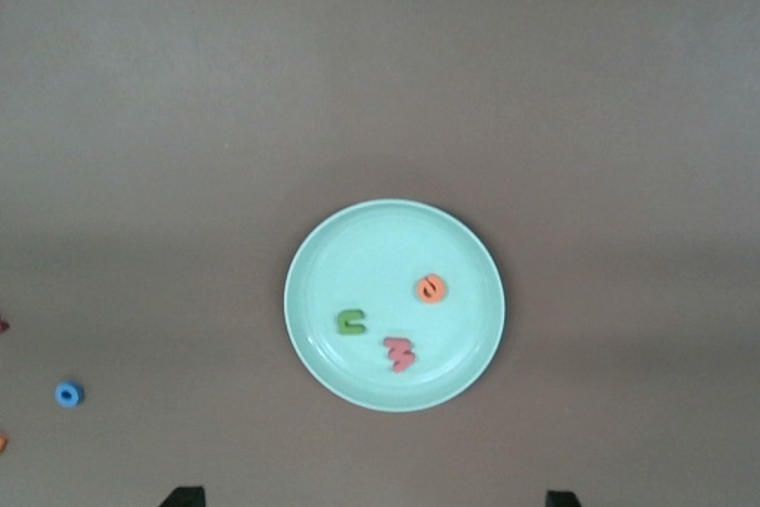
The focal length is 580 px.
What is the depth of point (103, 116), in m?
0.514
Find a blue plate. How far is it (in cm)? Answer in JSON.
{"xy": [363, 262], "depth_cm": 52.8}
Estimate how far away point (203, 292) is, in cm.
55.4
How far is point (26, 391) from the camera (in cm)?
59.8
